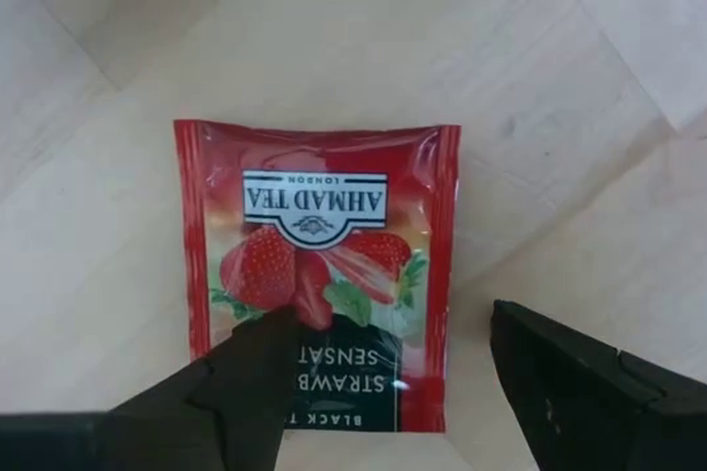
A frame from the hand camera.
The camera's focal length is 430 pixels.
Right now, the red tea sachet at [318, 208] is 0.035 m from the gripper tips.
